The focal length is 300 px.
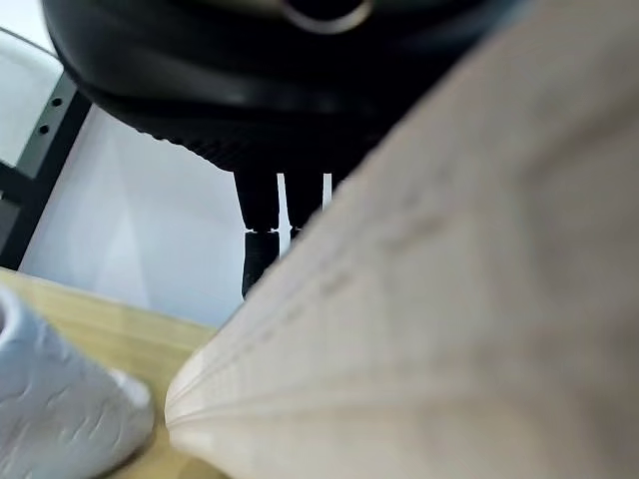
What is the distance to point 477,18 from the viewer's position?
0.041 metres

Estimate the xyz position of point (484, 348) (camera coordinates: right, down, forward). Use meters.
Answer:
(0.028, 0.018, 0.057)

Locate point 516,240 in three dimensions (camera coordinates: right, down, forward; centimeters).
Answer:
(3.8, -0.2, 6.3)

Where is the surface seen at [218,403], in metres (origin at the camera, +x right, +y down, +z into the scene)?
(-0.032, 0.042, 0.083)

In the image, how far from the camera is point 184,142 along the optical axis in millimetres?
63

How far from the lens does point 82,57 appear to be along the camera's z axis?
4.6cm

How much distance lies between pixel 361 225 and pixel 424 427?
0.044 metres

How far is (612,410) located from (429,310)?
39 millimetres

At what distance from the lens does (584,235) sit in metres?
0.060

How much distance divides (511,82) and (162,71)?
59 mm

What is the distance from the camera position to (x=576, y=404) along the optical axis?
5.8 centimetres

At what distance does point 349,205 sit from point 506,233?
31 millimetres

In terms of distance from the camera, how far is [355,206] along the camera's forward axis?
65 mm

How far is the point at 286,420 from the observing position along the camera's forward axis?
2.34 inches

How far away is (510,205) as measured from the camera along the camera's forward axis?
0.044 metres

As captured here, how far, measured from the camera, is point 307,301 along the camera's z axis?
6.1cm

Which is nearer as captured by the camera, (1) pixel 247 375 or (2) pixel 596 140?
(2) pixel 596 140

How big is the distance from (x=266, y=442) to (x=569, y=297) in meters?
0.070

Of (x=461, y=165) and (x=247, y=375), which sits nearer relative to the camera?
(x=461, y=165)
